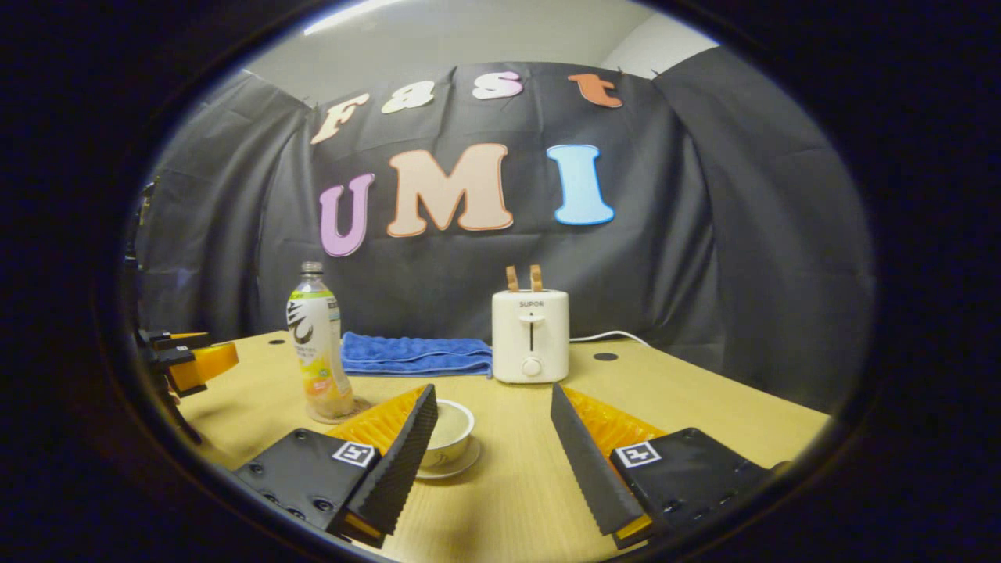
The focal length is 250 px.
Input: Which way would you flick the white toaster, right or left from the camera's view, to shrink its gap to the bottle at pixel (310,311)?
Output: left
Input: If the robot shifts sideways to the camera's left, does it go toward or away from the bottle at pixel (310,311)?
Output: toward
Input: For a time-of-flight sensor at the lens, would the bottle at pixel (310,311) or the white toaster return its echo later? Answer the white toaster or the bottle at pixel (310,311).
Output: the white toaster
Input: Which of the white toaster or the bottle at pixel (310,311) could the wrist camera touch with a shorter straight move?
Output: the bottle
